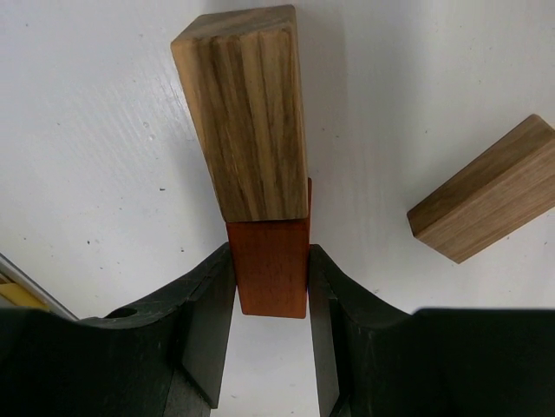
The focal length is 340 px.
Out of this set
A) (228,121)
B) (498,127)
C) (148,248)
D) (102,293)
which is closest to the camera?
(228,121)

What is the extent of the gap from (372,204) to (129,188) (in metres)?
0.11

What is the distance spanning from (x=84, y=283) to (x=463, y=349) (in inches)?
8.56

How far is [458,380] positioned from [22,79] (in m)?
0.15

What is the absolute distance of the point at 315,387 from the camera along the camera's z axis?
280 millimetres

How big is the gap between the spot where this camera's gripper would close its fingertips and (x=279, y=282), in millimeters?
16

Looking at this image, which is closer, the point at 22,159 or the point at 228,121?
the point at 228,121

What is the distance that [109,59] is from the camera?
0.367 ft

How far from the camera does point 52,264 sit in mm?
189

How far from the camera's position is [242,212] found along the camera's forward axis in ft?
0.38

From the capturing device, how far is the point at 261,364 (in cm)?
25.8

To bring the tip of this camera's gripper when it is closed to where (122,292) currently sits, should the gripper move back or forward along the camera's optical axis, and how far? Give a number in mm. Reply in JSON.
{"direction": "forward", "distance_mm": 54}

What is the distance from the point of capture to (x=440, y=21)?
0.325ft

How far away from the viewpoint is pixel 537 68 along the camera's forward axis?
0.11m

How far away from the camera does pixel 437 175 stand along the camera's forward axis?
135mm

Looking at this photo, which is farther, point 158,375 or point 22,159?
point 22,159

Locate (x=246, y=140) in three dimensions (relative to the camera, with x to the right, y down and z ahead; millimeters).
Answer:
(-11, -18, 96)

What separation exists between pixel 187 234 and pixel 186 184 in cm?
3.2

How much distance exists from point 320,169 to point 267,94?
5.6 cm

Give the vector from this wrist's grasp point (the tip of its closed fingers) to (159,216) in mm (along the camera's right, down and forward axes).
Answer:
(-53, -14, 10)

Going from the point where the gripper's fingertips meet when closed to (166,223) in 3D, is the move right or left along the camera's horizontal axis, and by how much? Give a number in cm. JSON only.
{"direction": "left", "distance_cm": 5.1}

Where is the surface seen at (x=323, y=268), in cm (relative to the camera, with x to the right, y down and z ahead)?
(1.2, 2.0, 10.9)

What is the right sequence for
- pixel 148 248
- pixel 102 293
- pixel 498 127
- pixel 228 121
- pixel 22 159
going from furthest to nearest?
pixel 102 293
pixel 148 248
pixel 22 159
pixel 498 127
pixel 228 121

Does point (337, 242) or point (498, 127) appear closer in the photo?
point (498, 127)

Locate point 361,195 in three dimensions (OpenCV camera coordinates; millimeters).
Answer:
(32, -4, 144)

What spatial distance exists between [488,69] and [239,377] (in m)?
0.27

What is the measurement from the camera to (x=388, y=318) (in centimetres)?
7.0
